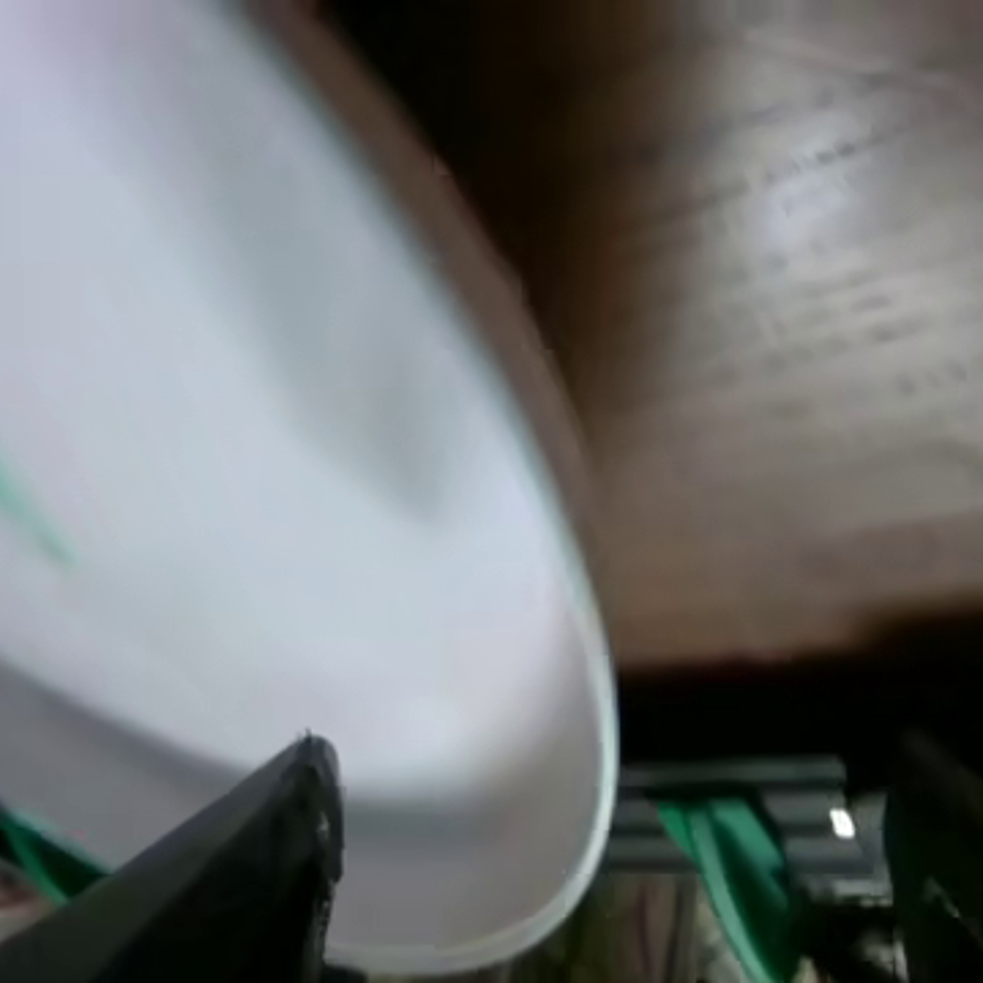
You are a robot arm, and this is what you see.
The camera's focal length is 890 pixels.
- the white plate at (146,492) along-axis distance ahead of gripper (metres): 0.08
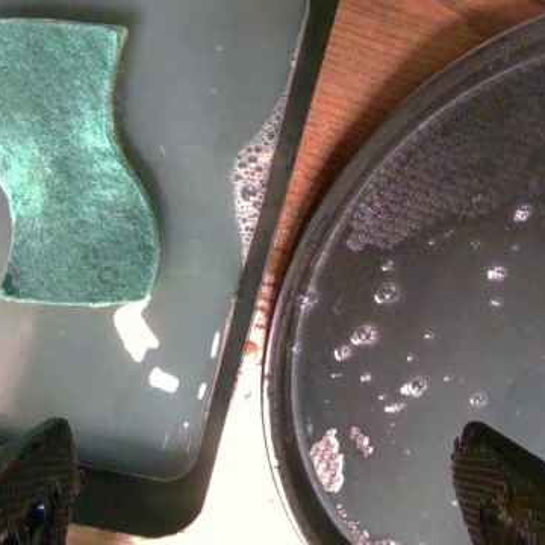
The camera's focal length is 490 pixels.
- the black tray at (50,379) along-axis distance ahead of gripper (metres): 0.13
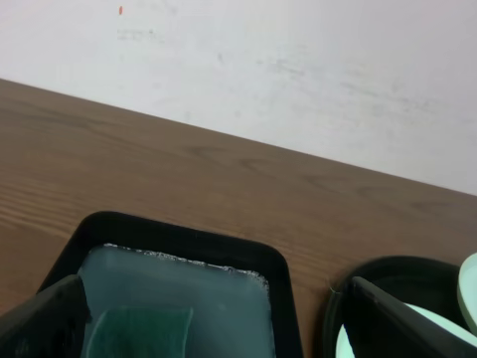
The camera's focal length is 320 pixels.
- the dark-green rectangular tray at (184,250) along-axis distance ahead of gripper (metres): 0.18
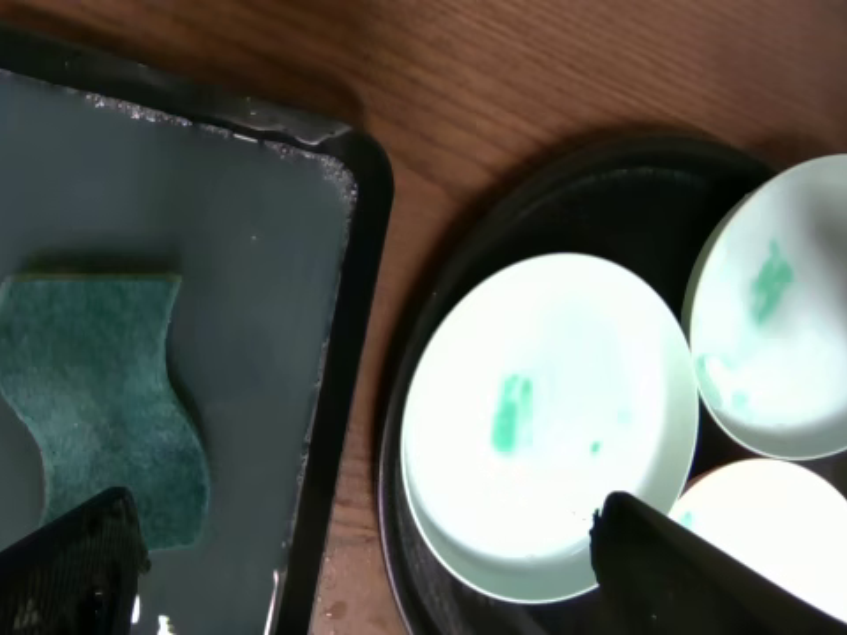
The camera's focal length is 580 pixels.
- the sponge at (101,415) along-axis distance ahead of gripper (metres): 0.12
